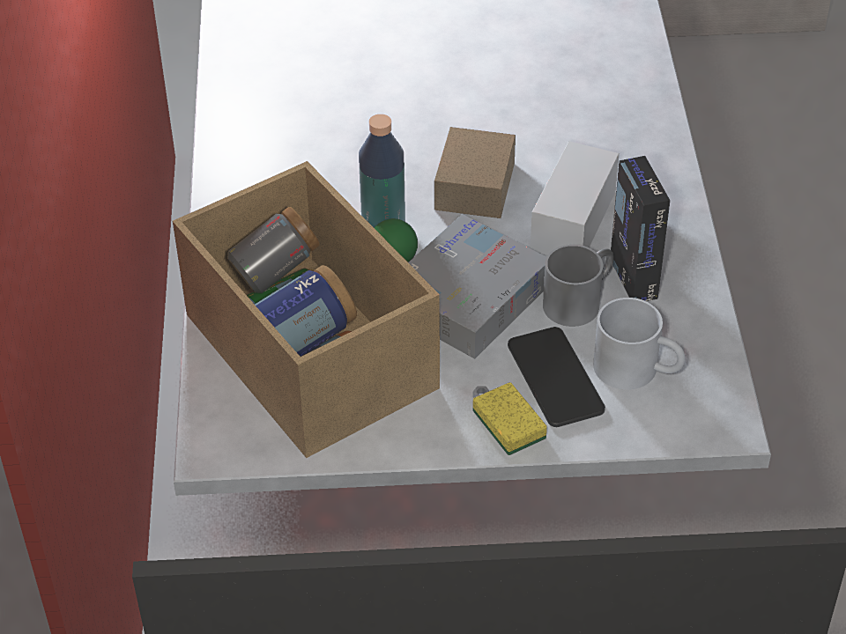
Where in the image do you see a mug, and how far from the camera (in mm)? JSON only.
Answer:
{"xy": [574, 283], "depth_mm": 2239}

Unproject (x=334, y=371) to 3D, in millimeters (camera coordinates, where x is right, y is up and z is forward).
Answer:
(-105, -64, 2068)

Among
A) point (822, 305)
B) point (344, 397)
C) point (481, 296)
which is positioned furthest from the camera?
point (822, 305)

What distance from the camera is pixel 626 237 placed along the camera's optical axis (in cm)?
228.9

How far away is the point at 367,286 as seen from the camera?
2254mm

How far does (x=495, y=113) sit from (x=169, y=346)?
1.174 metres

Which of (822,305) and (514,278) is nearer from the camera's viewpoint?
(514,278)

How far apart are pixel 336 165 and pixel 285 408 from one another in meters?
0.516

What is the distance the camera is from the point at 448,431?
2171mm

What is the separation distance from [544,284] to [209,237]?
17.34 inches

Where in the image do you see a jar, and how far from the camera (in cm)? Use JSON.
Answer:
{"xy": [309, 309], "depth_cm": 211.7}

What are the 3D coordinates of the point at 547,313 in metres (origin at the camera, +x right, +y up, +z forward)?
(0.165, 0.005, 2.301)

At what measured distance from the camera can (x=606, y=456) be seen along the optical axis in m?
2.140

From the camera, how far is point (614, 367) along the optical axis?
2.192 m

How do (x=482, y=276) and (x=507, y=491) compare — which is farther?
(x=507, y=491)

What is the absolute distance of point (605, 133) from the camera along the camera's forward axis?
8.421 feet

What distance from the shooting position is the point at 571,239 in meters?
2.349

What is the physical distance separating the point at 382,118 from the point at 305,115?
0.324m

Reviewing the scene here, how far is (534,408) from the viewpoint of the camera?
2.196m
